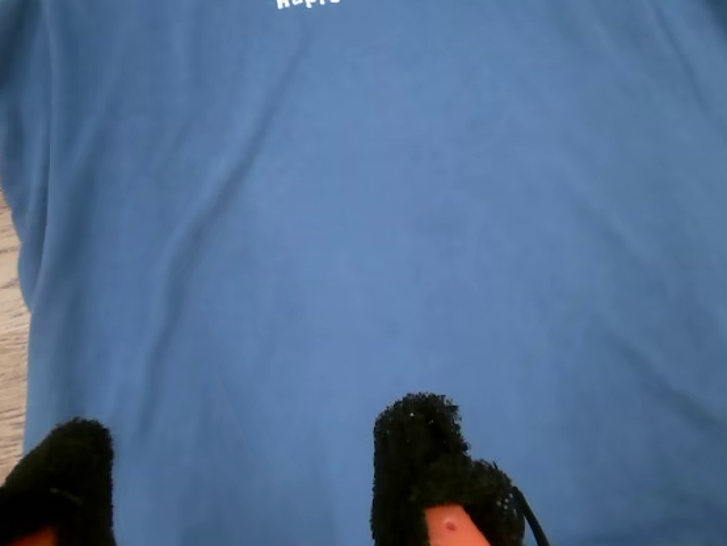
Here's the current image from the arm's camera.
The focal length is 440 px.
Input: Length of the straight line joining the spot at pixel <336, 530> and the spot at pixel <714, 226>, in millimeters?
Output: about 245 millimeters
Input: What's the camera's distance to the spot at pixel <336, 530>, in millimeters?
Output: about 221 millimeters
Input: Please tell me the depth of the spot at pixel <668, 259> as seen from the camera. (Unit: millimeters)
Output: about 232 millimeters
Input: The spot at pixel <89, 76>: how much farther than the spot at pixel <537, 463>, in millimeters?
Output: about 40 millimeters
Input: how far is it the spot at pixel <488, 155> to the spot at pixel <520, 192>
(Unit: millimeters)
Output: about 26 millimeters
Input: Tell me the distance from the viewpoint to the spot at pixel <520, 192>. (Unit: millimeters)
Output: about 240 millimeters
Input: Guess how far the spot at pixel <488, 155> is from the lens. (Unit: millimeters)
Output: about 244 millimeters
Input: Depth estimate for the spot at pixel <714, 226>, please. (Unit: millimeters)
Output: about 233 millimeters
